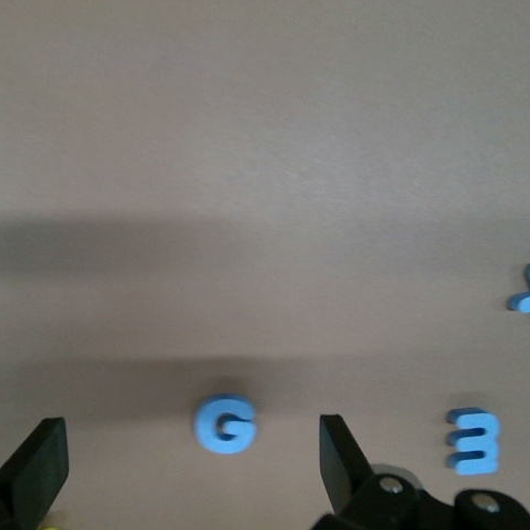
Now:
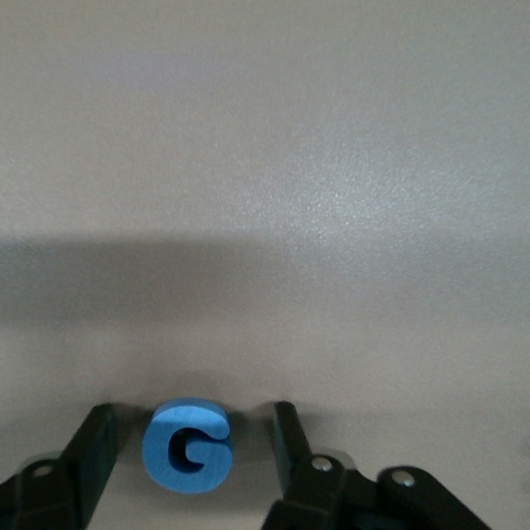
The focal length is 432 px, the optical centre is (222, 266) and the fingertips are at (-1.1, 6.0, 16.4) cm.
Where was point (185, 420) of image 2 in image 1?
[223, 408]
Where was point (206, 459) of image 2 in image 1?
[237, 431]
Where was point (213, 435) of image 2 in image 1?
[242, 416]
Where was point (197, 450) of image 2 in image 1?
[231, 426]
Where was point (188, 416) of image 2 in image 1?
[225, 405]
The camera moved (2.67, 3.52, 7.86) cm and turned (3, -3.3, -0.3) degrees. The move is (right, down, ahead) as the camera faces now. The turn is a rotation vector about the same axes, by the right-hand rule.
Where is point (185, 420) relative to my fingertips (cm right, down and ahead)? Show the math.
Same point in image 1: (223, 408)
Lens distortion: small
With the camera's turn undone = (223, 408) rotated by (-3, 3.3, 0.3) degrees = (247, 434)
Parallax in x = 247 - 185 = 62 px
Pixels from centre = 247 - 222 = 25 px
Depth = (focal length * move right - pixels from centre * move ahead) / parallax = (432 * 2.67 - 25 * 7.86) / 62 = (1153.44 - 196.5) / 62 = 956.94 / 62 = 15.4 cm
Right of the camera = (x - centre x) * depth / focal length = (185 - 222) * 15.4 / 432 = -1.3 cm
Down from the camera = (y - centre y) * depth / focal length = (420 - 266) * 15.4 / 432 = 5.5 cm
From the fingertips = (right, down, depth) - fingertips = (-1.3, 5.5, 15.4) - (-1.1, 6.0, 16.4) = (-0.2, -0.5, -1.0) cm
Is that point where the fingertips would close? yes
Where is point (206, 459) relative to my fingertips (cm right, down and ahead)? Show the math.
Same point in image 1: (237, 431)
Lens distortion: small
With the camera's turn undone = (237, 431) rotated by (-3, 3.3, 0.3) degrees = (262, 458)
Parallax in x = 262 - 206 = 56 px
Pixels from centre = 262 - 222 = 40 px
Depth = (focal length * move right - pixels from centre * move ahead) / parallax = (432 * 2.67 - 40 * 7.86) / 56 = (1153.44 - 314.4) / 56 = 839.04 / 56 = 15.0 cm
Right of the camera = (x - centre x) * depth / focal length = (206 - 222) * 15.0 / 432 = -0.6 cm
Down from the camera = (y - centre y) * depth / focal length = (459 - 266) * 15.0 / 432 = 6.7 cm
From the fingertips = (right, down, depth) - fingertips = (-0.6, 6.7, 15.0) - (-1.1, 6.0, 16.4) = (0.5, 0.7, -1.4) cm
Is that point where the fingertips would close? yes
